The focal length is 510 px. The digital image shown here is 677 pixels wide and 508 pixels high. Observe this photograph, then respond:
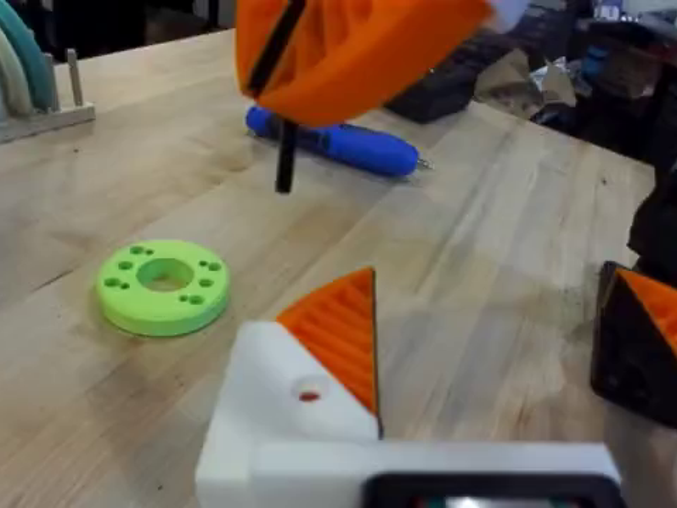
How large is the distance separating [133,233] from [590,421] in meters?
0.387

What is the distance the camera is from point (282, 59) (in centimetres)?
12.8

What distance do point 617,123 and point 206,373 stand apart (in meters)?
1.807

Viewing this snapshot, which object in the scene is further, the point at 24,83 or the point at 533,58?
the point at 533,58

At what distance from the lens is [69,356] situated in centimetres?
33.2

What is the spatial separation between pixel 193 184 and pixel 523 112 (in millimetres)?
1297

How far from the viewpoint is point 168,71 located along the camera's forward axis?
735mm

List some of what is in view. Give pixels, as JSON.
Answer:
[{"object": "thin dark screw", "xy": [287, 157]}]

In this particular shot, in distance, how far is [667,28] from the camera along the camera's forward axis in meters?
1.693

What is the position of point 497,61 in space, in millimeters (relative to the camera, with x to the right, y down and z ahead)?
(479, -579, 1524)

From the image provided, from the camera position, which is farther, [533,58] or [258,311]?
[533,58]

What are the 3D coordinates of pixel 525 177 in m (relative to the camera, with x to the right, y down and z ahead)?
(0.256, -0.105, 0.689)

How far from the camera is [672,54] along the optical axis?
1674 mm

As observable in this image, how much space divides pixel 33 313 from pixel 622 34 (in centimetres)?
194.0

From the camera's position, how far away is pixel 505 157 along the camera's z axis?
729 mm

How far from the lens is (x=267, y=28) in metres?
0.135

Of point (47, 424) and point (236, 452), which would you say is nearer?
point (236, 452)

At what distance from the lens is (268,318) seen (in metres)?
0.388
